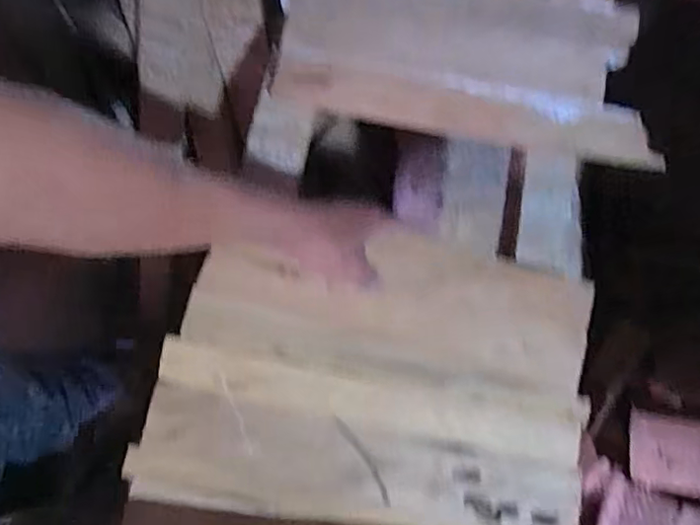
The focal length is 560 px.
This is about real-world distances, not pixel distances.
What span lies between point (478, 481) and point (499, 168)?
63.9 cm

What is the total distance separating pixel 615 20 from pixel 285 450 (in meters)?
0.57

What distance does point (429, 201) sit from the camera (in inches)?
41.61

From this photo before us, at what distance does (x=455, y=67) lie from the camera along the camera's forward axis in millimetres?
598

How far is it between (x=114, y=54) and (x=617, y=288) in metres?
1.11

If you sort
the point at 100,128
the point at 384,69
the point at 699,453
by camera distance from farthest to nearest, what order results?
the point at 699,453
the point at 384,69
the point at 100,128

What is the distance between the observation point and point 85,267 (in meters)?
0.74

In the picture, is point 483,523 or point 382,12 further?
point 382,12

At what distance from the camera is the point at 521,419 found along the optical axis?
1.744ft

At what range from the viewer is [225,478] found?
0.52m

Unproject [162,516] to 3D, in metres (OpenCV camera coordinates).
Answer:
(-0.172, 0.234, 0.511)

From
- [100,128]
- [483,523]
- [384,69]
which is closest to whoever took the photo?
[100,128]

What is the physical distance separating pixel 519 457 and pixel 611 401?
0.69 m

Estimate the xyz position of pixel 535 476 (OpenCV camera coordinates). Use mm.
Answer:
(173, 199, 519)

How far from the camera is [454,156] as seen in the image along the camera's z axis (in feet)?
3.36

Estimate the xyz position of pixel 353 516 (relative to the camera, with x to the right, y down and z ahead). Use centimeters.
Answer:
(0.4, 23.2, 50.8)

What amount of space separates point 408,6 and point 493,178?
1.542 feet

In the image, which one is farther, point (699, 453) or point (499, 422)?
point (699, 453)

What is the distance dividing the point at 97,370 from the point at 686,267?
1.04 meters

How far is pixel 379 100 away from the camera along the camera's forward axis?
23.89 inches

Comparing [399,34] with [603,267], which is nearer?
[399,34]

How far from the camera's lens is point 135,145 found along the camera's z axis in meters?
0.36

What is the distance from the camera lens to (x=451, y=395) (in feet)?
1.75
